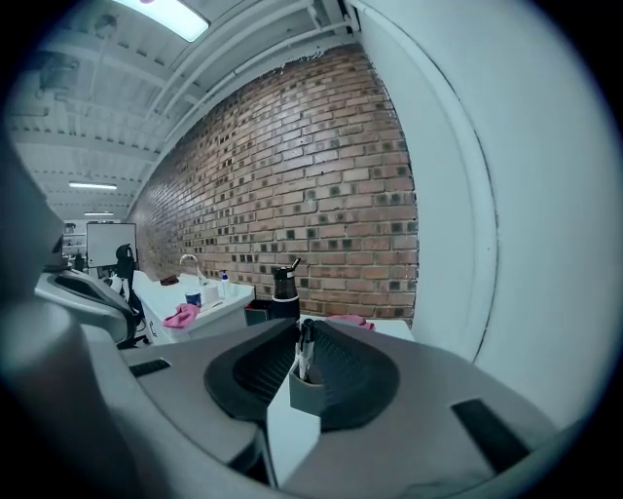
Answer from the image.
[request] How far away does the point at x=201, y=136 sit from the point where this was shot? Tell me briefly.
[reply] Roughly 1017 millimetres.
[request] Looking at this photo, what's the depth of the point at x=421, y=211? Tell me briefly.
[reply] 469 millimetres or so.
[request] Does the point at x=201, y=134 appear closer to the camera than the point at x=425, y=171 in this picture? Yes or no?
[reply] No
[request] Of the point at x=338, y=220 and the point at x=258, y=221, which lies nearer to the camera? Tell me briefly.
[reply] Pretty sure it's the point at x=338, y=220.
